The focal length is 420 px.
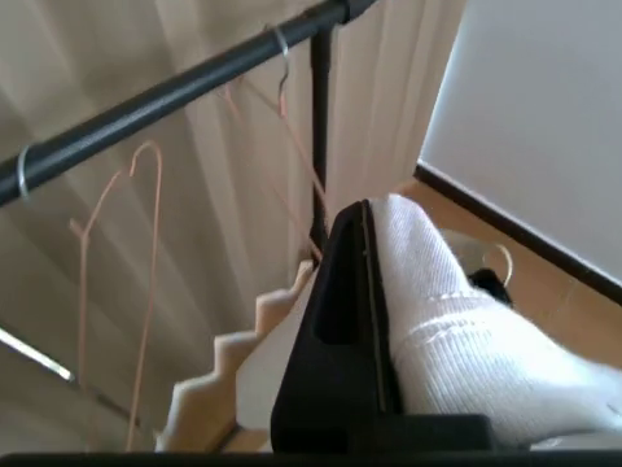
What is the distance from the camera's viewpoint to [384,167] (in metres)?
1.612

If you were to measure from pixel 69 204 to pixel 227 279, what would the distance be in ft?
1.852

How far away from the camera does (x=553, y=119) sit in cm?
131.0

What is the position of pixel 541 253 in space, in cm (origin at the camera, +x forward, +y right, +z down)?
(165.7, 93.8, 8.1)

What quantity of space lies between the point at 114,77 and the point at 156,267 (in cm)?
44.2

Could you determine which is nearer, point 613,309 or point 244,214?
point 244,214

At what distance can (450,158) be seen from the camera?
1.721 metres

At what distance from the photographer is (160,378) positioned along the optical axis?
1.199 metres

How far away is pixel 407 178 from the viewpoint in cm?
188.6

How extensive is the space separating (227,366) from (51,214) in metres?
0.913

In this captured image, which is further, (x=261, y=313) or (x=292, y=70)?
(x=261, y=313)

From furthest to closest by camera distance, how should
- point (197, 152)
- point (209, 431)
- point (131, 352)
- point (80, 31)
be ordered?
point (209, 431) → point (131, 352) → point (197, 152) → point (80, 31)

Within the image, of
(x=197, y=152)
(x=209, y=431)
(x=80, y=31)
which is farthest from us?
(x=209, y=431)

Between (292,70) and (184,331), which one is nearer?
(292,70)

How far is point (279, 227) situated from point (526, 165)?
3.057 feet

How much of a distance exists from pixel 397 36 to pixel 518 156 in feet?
2.238

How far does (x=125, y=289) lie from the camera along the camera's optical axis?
2.880 ft

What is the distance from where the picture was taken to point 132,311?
0.945 metres

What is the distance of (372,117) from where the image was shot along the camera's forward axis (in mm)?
1302

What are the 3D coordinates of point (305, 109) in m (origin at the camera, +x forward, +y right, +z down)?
(1.010, -0.013, -0.294)

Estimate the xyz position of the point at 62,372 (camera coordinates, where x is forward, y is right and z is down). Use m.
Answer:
(0.871, -0.486, 0.274)

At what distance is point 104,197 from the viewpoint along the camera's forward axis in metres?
0.710

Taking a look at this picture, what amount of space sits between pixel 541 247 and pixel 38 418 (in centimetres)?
168.8
